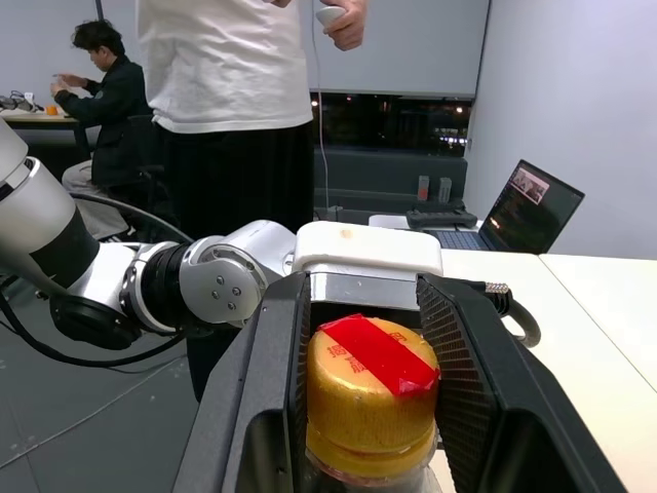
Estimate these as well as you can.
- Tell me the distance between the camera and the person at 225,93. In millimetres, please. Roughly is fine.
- The person at 225,93 sits about 823 mm away.
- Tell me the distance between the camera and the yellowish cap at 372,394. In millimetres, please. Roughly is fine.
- The yellowish cap at 372,394 sits about 75 mm away.
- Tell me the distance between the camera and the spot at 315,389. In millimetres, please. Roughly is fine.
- The spot at 315,389 sits about 80 mm away.
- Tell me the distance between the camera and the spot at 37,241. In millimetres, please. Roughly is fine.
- The spot at 37,241 sits about 244 mm away.
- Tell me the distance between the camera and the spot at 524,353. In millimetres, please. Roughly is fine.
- The spot at 524,353 sits about 67 mm away.
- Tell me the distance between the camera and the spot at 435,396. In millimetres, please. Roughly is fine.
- The spot at 435,396 sits about 78 mm away.
